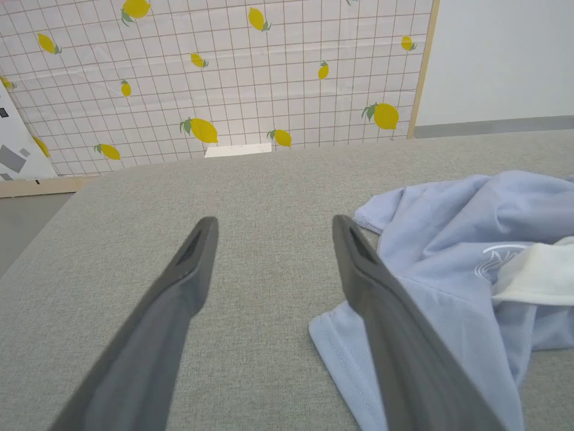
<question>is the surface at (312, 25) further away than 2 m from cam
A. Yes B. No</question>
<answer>B. No</answer>
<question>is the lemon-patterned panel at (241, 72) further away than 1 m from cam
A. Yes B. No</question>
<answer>B. No</answer>
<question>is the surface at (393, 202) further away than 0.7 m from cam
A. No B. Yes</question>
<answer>A. No</answer>
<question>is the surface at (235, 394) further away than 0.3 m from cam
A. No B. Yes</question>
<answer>A. No</answer>
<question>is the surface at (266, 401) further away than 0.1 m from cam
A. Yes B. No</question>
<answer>A. Yes</answer>
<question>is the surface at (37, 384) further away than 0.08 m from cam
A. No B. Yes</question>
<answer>B. Yes</answer>
